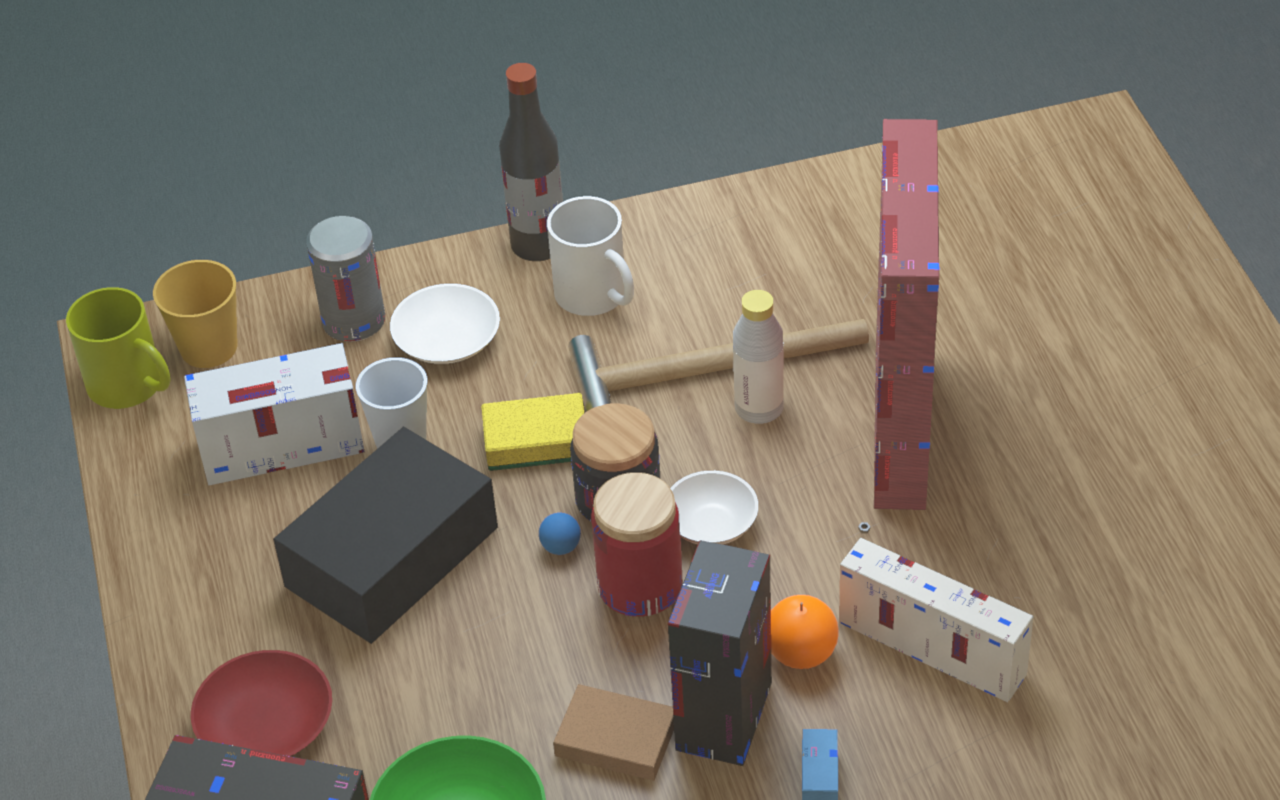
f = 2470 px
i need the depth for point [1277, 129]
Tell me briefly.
The z-distance from the camera to point [1277, 129] is 3.92 m.
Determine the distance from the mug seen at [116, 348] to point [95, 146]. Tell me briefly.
The vector from the mug seen at [116, 348] to point [95, 146] has a length of 1.67 m.
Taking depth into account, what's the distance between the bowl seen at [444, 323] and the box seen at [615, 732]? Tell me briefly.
Between the bowl seen at [444, 323] and the box seen at [615, 732], the distance is 0.57 m.
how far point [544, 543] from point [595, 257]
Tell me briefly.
Taking depth into account, point [544, 543] and point [595, 257] are 0.34 m apart.
